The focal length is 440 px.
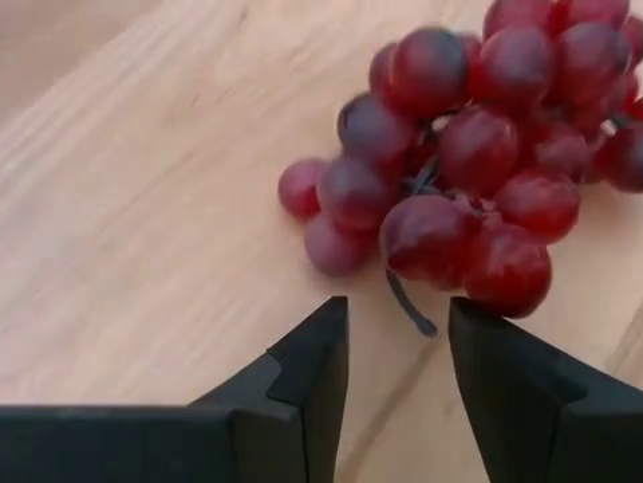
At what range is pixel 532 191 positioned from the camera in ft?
0.299

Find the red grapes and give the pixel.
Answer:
[501, 134]

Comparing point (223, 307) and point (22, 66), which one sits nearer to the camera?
point (223, 307)

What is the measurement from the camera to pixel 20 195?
131 mm

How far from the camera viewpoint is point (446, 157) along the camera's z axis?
0.097 meters

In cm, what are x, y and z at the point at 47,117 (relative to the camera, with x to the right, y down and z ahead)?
(-8.3, -3.8, 13.9)

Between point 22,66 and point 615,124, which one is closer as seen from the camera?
point 615,124

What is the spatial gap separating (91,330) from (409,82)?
104mm

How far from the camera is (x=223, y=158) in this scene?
0.450 ft

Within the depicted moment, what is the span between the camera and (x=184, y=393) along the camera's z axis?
0.382 feet

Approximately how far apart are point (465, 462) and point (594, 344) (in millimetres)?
53

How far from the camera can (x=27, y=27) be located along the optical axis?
0.149m

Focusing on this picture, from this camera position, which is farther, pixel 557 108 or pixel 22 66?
pixel 22 66

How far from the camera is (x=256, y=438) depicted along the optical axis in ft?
0.142

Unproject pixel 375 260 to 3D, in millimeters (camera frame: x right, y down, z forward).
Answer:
(16, 6, 128)

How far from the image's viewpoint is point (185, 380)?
117mm

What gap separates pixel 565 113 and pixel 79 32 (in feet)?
0.499

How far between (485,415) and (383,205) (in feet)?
0.167
